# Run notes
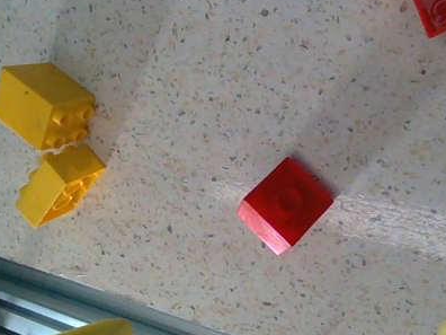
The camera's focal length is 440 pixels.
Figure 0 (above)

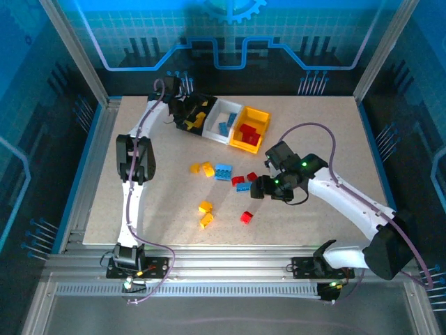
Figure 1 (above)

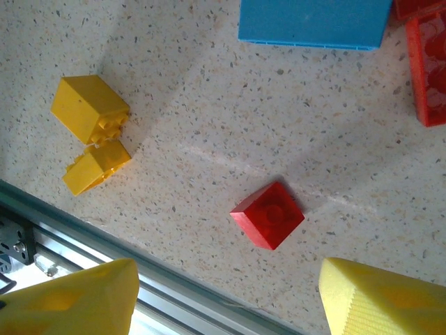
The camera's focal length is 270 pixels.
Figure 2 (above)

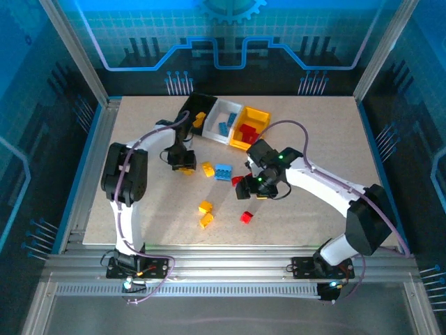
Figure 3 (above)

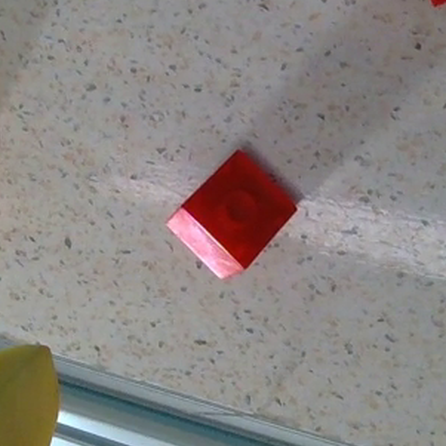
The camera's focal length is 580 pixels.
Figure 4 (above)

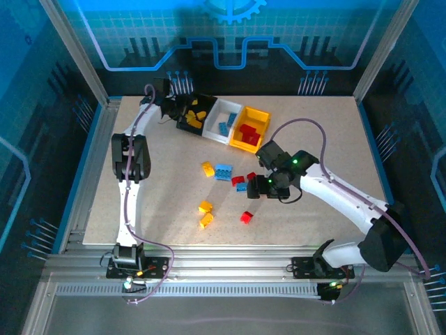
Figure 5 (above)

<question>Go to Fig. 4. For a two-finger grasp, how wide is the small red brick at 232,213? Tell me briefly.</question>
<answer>Roughly 42 mm.</answer>
